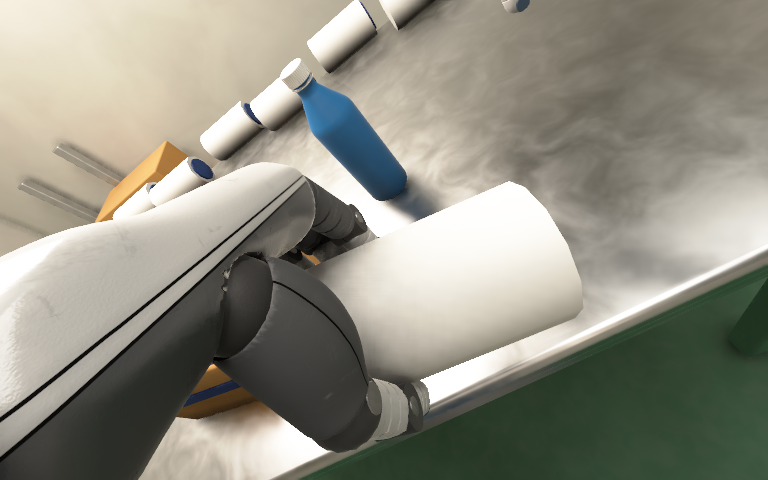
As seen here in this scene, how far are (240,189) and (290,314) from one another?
5.0 centimetres

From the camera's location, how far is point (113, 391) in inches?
2.47

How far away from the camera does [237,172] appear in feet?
0.452

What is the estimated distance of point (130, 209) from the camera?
101.7 cm

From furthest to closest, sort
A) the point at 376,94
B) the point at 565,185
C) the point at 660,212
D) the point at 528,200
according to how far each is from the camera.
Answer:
the point at 376,94, the point at 565,185, the point at 660,212, the point at 528,200

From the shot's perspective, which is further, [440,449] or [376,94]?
[440,449]

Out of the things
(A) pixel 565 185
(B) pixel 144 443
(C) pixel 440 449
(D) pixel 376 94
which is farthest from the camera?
(C) pixel 440 449

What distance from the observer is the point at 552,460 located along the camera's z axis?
3.030 feet

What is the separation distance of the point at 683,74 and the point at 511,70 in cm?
21.5

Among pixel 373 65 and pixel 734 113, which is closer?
pixel 734 113

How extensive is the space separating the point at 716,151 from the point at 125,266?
440 mm

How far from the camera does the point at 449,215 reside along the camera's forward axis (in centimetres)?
19.1

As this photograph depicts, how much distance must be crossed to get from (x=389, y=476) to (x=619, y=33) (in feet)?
4.279

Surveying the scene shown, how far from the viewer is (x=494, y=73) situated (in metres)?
0.532

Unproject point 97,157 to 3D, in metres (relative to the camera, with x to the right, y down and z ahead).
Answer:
(-1.576, -0.454, 1.838)

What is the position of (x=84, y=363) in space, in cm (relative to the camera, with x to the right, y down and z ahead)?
(-5.5, 2.2, 6.1)

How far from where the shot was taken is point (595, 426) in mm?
911

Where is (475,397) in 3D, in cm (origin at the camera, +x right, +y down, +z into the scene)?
(8.8, 15.1, 32.0)

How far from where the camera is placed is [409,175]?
520 mm

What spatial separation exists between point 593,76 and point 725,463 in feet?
3.089

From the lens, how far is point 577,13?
0.498 metres

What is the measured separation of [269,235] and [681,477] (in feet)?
3.745

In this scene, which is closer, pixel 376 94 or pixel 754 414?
pixel 376 94
